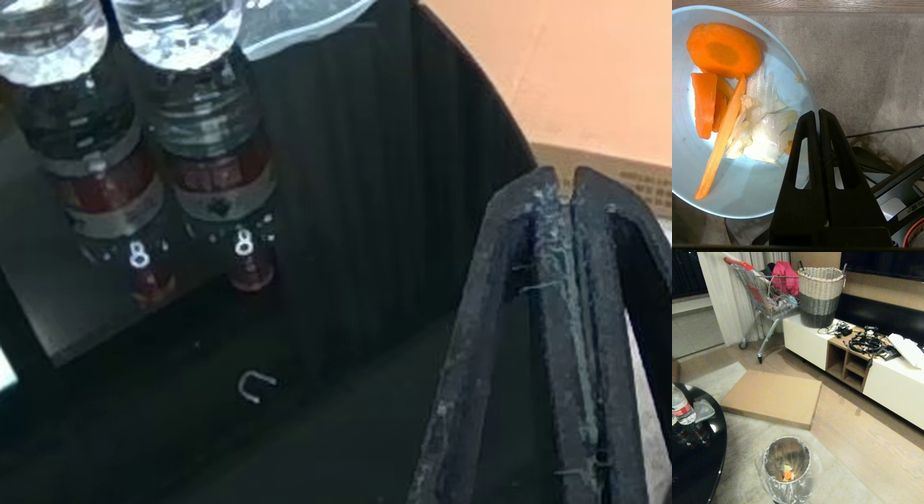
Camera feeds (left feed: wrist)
How far does point x=347, y=376 sit from point x=84, y=274? (in m)
=> 0.137 m
Quick one: depth of point x=409, y=305? (in m)
=> 0.466 m
What's the distance to point x=124, y=169 from the camera position? (in m)
=> 0.544 m
